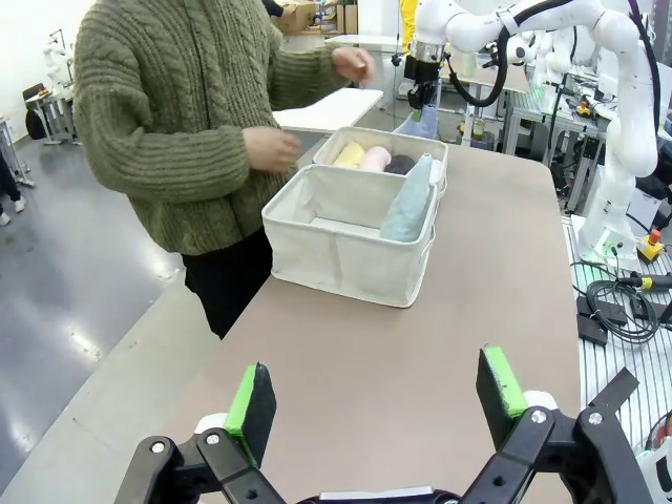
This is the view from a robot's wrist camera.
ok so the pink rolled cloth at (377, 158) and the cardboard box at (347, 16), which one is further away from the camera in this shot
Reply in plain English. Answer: That would be the cardboard box.
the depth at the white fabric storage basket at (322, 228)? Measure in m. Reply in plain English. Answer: I'd estimate 0.607 meters.
